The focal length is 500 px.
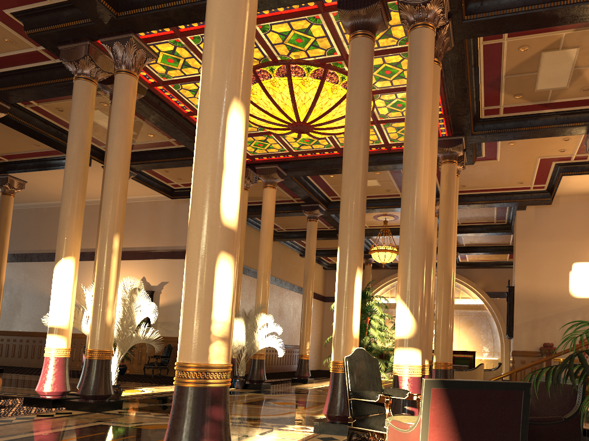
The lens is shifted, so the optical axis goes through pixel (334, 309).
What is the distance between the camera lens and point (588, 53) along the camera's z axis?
27.4 feet

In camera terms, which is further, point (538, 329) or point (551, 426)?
point (538, 329)

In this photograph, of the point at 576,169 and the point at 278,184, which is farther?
the point at 278,184

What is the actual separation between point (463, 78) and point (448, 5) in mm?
2012

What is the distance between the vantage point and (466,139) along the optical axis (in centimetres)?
1118

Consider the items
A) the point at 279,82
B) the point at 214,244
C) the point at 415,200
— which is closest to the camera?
the point at 214,244

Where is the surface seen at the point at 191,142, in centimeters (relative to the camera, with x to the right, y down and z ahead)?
(-347, -400, 1197)

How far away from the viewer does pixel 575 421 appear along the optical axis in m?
3.56

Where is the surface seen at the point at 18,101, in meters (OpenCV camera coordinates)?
(-6.56, -4.28, 10.29)

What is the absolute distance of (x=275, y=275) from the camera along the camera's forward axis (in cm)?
2290

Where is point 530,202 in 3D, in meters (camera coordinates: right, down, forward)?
(6.03, -3.29, 15.45)

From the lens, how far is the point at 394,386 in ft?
20.5

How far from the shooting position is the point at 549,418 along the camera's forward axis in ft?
11.6

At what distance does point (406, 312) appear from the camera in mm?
6240

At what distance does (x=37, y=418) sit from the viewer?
6.58m

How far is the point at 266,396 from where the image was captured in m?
11.0

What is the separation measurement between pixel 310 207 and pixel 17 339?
1230 cm

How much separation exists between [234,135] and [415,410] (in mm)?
4021

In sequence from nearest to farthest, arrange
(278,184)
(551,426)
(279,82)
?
(551,426) → (279,82) → (278,184)

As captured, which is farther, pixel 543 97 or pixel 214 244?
pixel 543 97

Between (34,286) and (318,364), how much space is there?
50.0 ft

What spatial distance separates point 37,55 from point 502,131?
30.3 feet

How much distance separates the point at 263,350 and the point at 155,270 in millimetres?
6725
